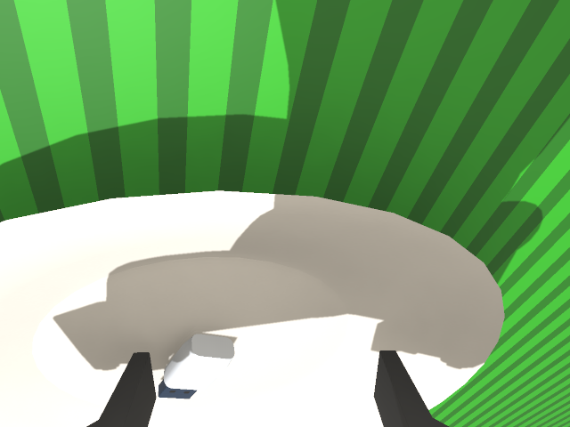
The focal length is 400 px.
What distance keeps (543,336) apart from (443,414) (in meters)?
0.094

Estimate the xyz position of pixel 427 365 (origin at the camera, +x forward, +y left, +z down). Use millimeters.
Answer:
(145, -50, 53)

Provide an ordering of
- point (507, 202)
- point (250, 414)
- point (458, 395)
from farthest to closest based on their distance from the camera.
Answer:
point (458, 395) → point (250, 414) → point (507, 202)

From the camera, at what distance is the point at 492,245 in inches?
5.15

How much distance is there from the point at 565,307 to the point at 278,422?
13.0 cm

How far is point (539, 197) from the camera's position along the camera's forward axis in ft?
0.387

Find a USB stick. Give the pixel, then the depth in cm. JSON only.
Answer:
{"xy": [196, 366], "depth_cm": 12.5}

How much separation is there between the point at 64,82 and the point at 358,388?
0.498ft

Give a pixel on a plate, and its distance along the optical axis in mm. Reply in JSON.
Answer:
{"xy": [166, 283], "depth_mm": 107}

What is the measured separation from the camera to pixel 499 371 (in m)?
0.217

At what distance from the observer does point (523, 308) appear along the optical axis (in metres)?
0.167

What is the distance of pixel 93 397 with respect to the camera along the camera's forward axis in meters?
0.146

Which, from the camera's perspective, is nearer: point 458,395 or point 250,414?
point 250,414

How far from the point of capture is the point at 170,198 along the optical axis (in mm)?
61

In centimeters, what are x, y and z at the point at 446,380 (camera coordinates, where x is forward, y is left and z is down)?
(14.7, -5.7, 5.9)

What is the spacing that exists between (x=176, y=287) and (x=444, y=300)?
0.239 ft

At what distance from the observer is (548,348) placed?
0.672 feet

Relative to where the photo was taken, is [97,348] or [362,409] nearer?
[97,348]

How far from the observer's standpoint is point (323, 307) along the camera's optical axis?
0.131 metres
